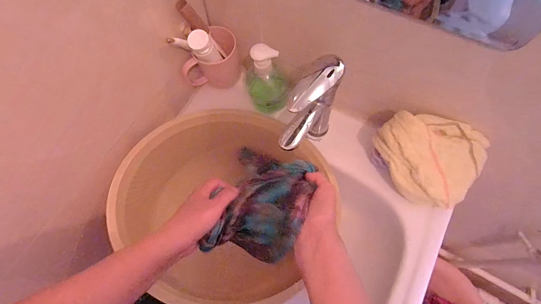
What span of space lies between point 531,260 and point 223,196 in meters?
0.689

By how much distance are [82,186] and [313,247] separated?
0.391 m

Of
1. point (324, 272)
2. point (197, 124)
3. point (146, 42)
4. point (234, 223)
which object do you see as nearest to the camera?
point (324, 272)

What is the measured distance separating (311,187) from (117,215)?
0.291 metres

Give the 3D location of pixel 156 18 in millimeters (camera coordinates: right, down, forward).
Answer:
(-183, -214, 453)

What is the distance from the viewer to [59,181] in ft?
1.395

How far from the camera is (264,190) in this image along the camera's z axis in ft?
1.255

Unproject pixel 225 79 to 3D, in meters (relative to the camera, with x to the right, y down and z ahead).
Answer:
(-0.100, -0.161, 0.627)

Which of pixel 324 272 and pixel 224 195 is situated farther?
pixel 224 195

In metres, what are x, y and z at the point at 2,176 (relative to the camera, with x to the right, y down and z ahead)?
(-0.333, 0.030, 0.351)

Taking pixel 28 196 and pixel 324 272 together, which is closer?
pixel 324 272

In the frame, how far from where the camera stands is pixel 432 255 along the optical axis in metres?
0.487

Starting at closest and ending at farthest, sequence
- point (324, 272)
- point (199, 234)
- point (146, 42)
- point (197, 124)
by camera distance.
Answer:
point (324, 272)
point (199, 234)
point (146, 42)
point (197, 124)

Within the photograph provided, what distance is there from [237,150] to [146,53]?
262 mm

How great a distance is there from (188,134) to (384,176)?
1.278 ft

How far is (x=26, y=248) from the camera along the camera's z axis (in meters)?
0.413

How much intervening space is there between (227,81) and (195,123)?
0.427 feet

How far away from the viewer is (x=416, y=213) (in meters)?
0.512

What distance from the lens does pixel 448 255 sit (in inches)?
36.56

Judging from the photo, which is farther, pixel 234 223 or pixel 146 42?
pixel 146 42

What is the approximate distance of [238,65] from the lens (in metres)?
0.620

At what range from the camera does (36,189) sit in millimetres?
395

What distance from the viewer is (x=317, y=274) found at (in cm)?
31.3
